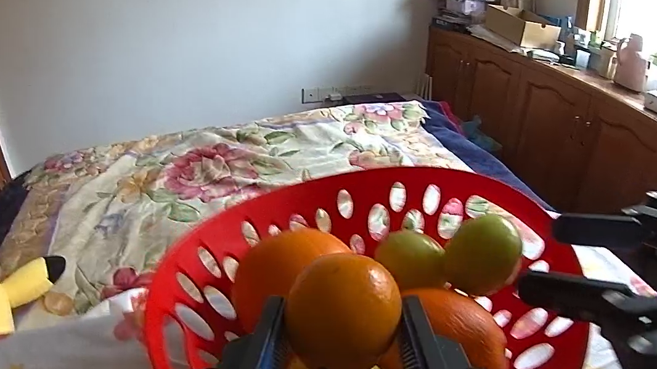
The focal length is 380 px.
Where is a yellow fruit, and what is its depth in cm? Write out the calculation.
Pixel: (484, 249)
Endpoints: (483, 215), (483, 295)
Apparent span = 295 - 215 = 80 px
Actual span ≈ 5.0 cm
Distance from the camera = focal length · actual span / apparent span = 380 · 5.0 / 80 = 23.8 cm
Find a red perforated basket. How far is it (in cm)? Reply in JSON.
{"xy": [361, 205], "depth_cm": 29.5}
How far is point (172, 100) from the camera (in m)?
1.760
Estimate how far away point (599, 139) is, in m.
1.153
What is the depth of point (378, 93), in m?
2.135
